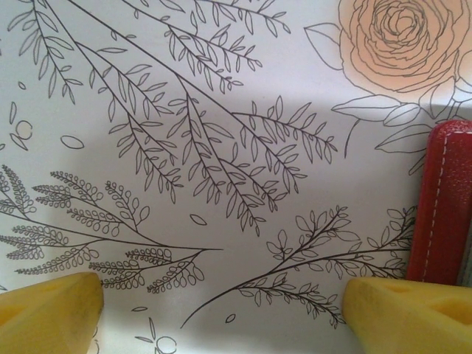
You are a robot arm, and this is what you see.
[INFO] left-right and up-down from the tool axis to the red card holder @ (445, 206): right: 5 centimeters, up: 3 centimeters
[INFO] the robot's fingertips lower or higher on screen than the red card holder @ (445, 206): lower
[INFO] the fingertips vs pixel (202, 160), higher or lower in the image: lower
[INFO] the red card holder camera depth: 8 centimeters
